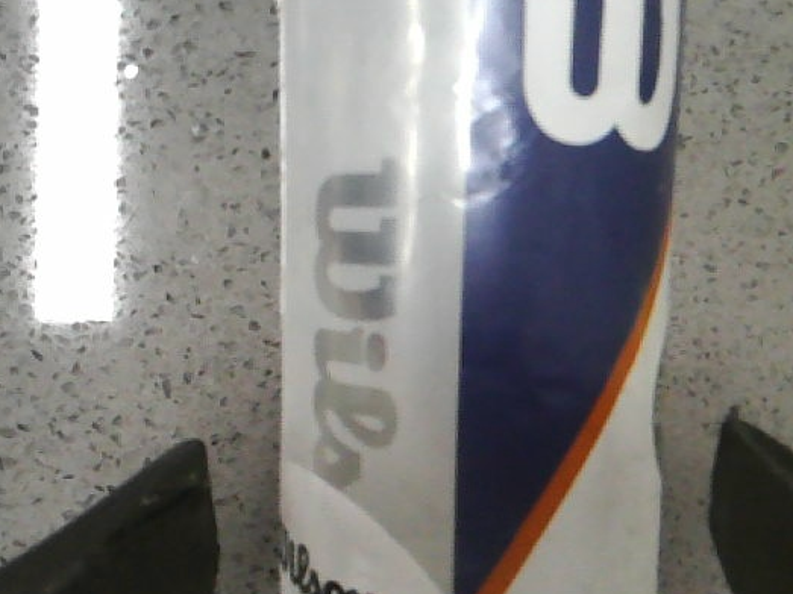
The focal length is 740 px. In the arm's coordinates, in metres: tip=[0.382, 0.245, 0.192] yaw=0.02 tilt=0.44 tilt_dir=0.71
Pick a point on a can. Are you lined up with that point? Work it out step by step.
Can: pixel (470, 315)
Going straight down, the gripper lands at: (469, 487)
Gap right in the picture ≈ -0.001 m
Gap up in the picture ≈ 0.028 m
Picture right, in the arm's axes = (cos(yaw), sin(yaw)) = (cos(0.02), sin(0.02)) = (1.000, 0.020)
Picture up, in the arm's axes = (-sin(yaw), cos(yaw)) = (-0.020, 1.000)
Move = gap right * picture right + gap up * picture up = -0.001 * (1.000, 0.020) + 0.028 * (-0.020, 1.000) = (-0.002, 0.028) m
Goal = tip + move = (0.382, 0.245) + (-0.002, 0.028) = (0.380, 0.273) m
Length of the move = sqrt((-0.002)^2 + 0.028^2) = 0.028 m
Lined up (within 0.02 m)? 0.028 >= 0.02, so no
